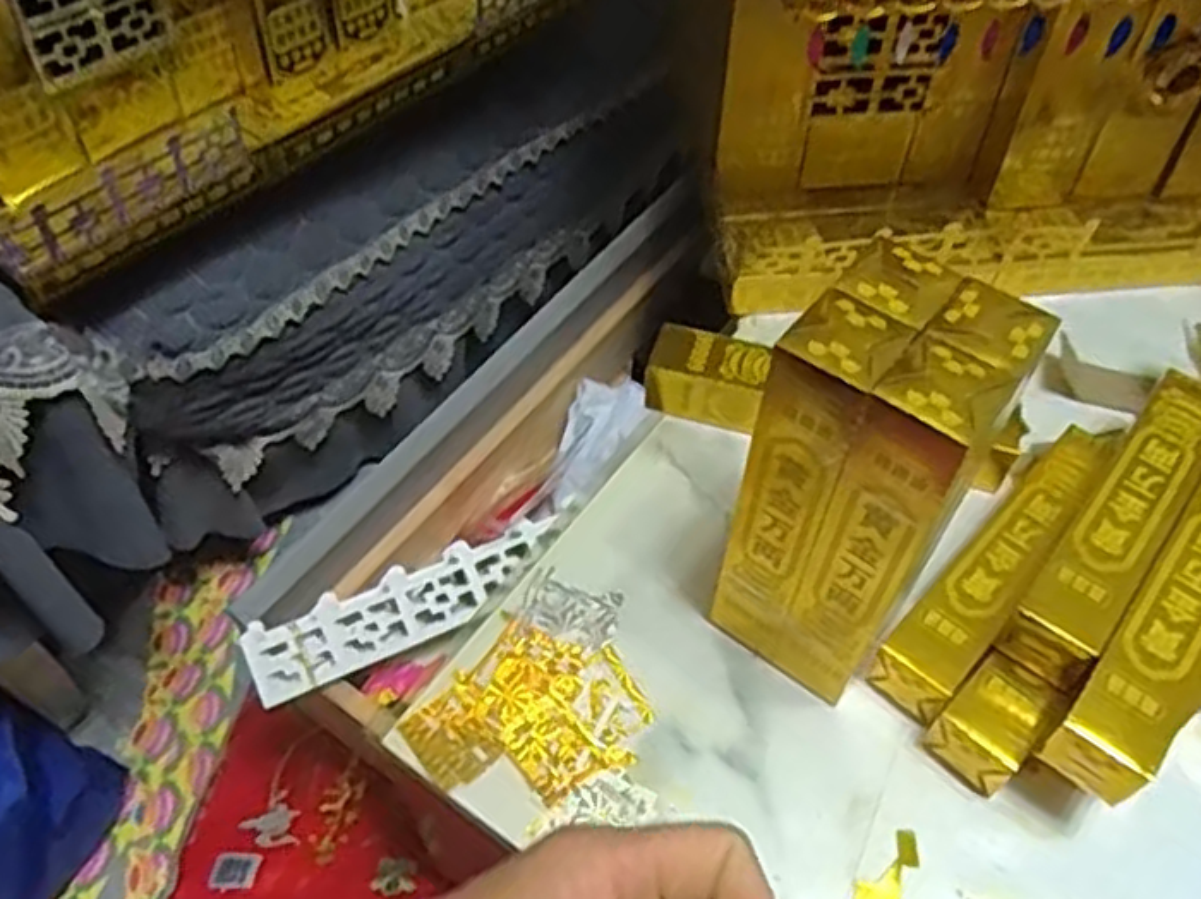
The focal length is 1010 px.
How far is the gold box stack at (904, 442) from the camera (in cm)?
49.4
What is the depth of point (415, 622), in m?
0.677
